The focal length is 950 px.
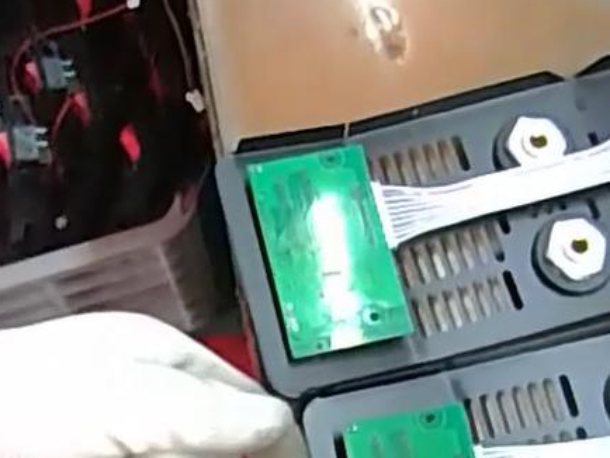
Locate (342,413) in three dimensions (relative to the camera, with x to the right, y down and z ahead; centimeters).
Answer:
(1.3, 6.6, 33.9)

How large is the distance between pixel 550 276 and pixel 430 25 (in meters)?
0.129

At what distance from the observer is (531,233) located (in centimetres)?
35.7

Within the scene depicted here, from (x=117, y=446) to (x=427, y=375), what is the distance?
0.116m

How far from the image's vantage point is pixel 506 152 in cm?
36.2

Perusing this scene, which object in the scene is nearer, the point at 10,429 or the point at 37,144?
the point at 10,429

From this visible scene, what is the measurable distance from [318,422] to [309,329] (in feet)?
0.112

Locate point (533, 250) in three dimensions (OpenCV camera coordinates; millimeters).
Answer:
(85, 8, 352)

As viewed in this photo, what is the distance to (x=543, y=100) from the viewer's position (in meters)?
0.376

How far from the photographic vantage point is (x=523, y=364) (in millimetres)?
340

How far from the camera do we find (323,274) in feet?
1.109

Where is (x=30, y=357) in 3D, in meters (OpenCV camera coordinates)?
(-0.081, 0.038, 0.283)

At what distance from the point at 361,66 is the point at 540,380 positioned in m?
0.151

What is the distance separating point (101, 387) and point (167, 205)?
0.546 metres

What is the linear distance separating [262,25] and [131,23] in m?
0.441

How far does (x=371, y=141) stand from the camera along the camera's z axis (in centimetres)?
37.3

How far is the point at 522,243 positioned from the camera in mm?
355

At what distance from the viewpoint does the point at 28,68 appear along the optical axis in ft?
2.355

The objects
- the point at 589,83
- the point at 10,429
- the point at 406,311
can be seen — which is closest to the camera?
the point at 10,429

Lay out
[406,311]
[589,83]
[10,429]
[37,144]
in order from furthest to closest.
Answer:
[37,144] > [589,83] > [406,311] > [10,429]

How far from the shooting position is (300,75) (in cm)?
39.8

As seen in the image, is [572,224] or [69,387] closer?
[69,387]
